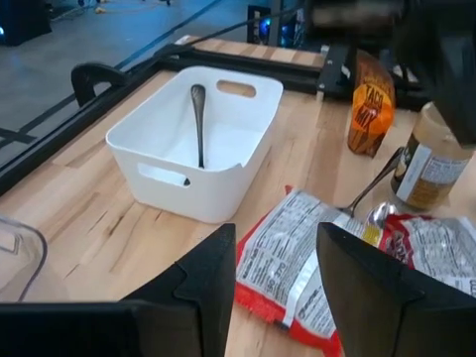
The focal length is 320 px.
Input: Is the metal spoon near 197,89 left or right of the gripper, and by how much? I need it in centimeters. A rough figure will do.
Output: Left: 9cm.
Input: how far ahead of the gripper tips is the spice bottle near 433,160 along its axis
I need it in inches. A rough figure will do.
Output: 8in.
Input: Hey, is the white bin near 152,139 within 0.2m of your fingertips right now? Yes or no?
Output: No.
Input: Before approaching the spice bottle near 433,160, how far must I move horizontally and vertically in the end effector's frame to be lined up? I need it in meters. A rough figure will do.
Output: Right: 0.16m; down: 0.03m.
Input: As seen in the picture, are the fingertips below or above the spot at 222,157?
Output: Below.
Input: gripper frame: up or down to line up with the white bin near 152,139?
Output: Down.
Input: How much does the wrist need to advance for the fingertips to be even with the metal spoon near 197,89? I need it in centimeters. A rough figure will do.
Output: 36cm.
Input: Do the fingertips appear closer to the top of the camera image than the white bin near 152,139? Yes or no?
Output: No.
